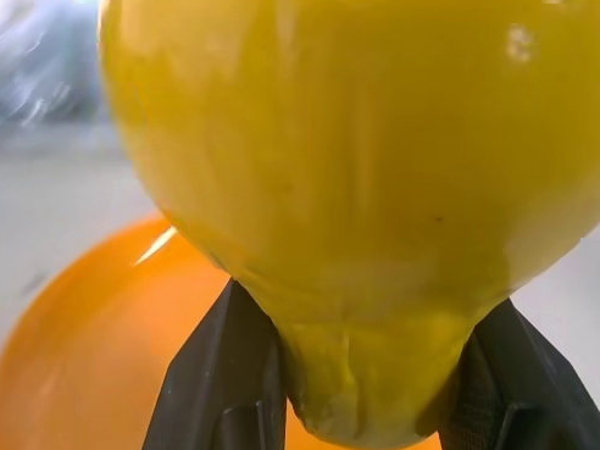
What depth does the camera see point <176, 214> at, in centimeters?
It's roughly 6.2 centimeters from the lens.

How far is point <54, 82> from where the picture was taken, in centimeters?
33.6 centimeters.

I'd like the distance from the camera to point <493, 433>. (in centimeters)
Estimated at 5.9 centimeters.

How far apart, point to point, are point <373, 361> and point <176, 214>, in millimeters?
The distance is about 32 millimeters.

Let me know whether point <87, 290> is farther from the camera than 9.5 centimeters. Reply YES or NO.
YES

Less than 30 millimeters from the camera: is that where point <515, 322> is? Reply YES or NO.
NO

